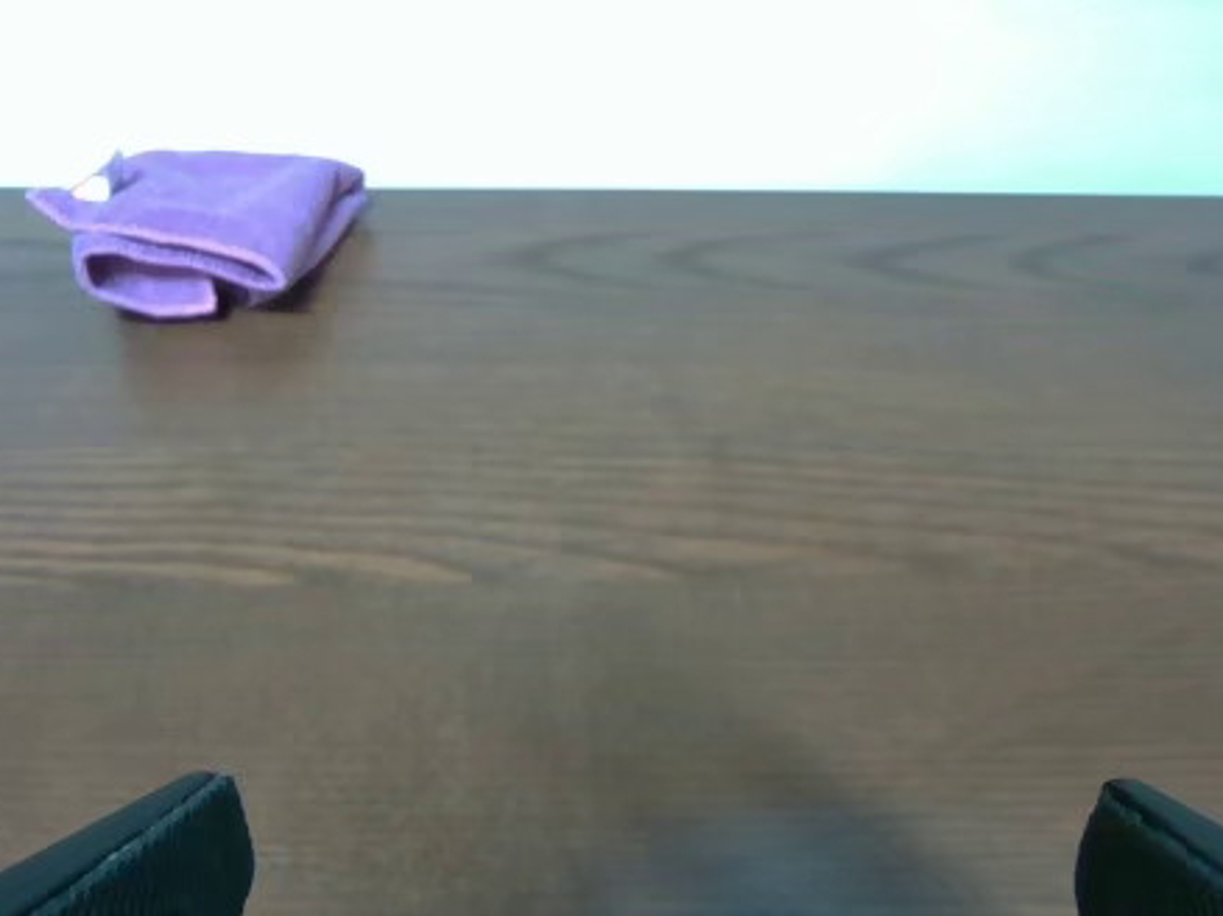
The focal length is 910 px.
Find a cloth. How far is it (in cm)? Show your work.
Pixel: (213, 224)
Endpoints: (73, 234), (342, 234)
Size in the image = 342 - 73 = 269 px
True size ≈ 13.2 cm
Depth = focal length × true size / size in the image = 910 × 13.2 / 269 = 44.7 cm
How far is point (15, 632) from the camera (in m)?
0.300
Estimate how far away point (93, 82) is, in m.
0.554
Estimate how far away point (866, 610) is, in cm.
31.9
